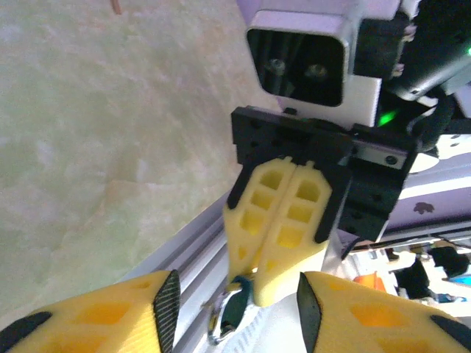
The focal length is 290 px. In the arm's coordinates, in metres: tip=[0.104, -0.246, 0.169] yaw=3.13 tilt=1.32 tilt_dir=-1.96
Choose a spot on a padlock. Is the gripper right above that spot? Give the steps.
Padlock: pixel (234, 312)
Spot straight below the gripper: (21, 311)
Error right in the image ≈ 0.024 m
Error up in the image ≈ -0.009 m
Image right, in the arm's axes = (cos(yaw), sin(yaw)) = (cos(3.13), sin(3.13)) = (-1.000, 0.012)
Image up, in the arm's axes = (-sin(yaw), cos(yaw)) = (-0.012, -1.000)
Move = error right × image right + error up × image up = 0.024 × (-1.000, 0.012) + (-0.009) × (-0.012, -1.000) = (-0.024, 0.009) m
New position = tip + move = (0.104, -0.246) + (-0.024, 0.009) = (0.080, -0.237) m
Distance to move = √((-0.024)² + 0.009²) = 0.026 m
Lined up (within 0.02 m)? 0.026 ≥ 0.02, so no
